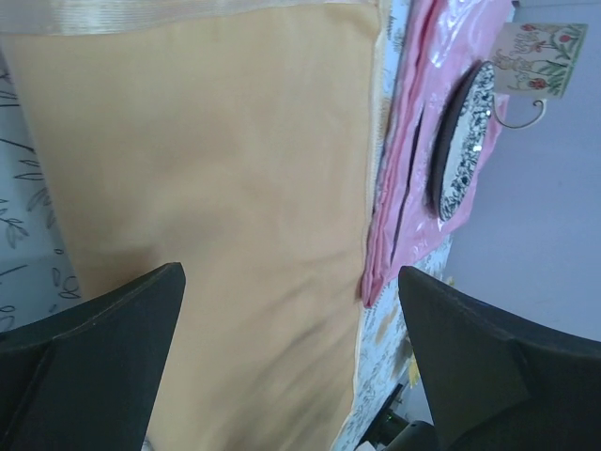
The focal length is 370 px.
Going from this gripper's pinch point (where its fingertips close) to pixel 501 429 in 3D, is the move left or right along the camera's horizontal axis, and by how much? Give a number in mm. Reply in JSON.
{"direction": "right", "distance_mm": 45}

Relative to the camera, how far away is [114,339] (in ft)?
0.31

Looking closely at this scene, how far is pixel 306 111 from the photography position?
21.8 centimetres

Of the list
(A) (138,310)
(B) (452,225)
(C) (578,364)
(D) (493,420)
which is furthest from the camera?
(B) (452,225)

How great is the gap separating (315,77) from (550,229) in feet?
2.30

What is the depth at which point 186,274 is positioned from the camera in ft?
0.58

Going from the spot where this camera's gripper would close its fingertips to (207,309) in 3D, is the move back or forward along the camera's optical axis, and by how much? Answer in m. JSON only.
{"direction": "forward", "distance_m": 0.045}

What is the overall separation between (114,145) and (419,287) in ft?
0.38

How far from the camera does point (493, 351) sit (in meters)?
0.08

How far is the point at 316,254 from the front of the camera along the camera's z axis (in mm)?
281

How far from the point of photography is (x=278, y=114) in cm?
19.7

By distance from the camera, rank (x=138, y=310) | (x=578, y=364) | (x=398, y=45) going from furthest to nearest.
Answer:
(x=398, y=45) → (x=138, y=310) → (x=578, y=364)

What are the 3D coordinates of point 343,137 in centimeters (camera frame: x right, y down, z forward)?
(3.6, -6.5, 26.3)

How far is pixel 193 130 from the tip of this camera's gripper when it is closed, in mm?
72

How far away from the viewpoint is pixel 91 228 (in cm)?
13.1

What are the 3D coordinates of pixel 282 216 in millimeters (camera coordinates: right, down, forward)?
(-7, -8, 228)

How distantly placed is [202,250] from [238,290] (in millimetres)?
43

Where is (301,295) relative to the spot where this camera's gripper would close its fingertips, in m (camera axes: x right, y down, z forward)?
(0.008, 0.032, 0.130)

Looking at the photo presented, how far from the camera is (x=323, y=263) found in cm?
29.6

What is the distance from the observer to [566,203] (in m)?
0.68

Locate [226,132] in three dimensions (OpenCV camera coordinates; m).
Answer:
(-0.031, -0.045, 0.171)

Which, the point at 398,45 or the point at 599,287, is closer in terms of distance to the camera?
the point at 398,45

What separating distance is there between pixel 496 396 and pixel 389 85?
0.899 feet

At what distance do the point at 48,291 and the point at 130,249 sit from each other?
0.03 m

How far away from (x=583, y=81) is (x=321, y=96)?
2.160ft

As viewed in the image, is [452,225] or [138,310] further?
[452,225]
